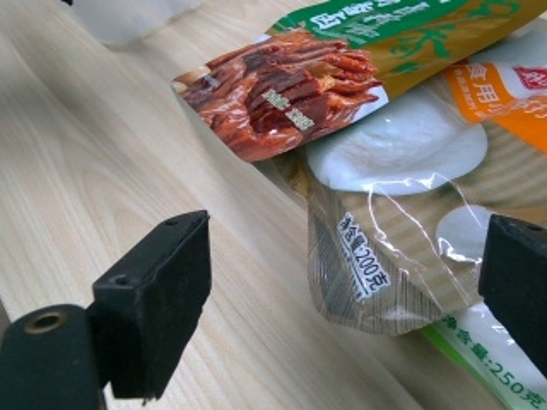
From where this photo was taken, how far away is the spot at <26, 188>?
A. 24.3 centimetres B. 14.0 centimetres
A
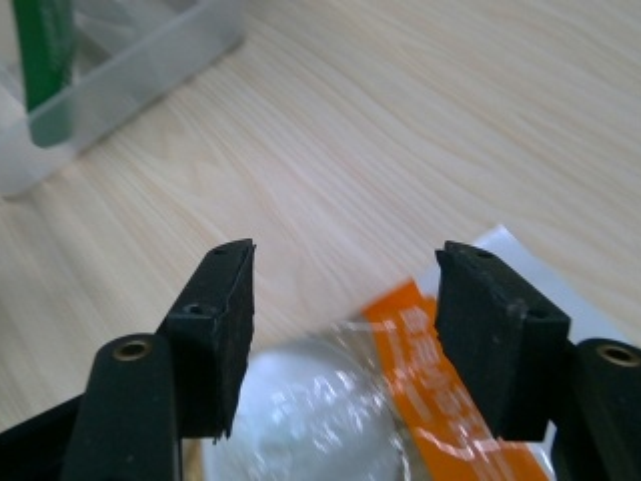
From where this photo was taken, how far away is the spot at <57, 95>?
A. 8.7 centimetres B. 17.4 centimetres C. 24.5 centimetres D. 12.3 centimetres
C
